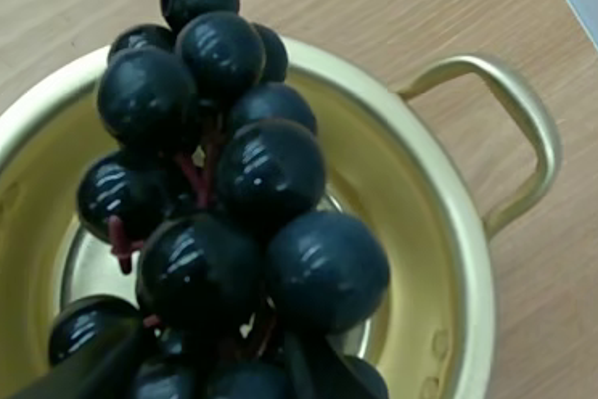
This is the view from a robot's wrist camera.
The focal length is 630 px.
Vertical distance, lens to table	25.6 cm
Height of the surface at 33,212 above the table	5.0 cm
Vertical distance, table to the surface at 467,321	7.3 cm
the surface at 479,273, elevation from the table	7.5 cm
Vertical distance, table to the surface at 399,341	6.3 cm
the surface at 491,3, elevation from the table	0.0 cm
